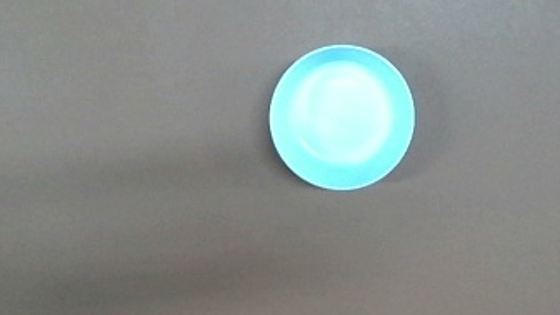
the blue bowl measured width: 12.4 cm
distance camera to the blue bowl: 56.1 cm
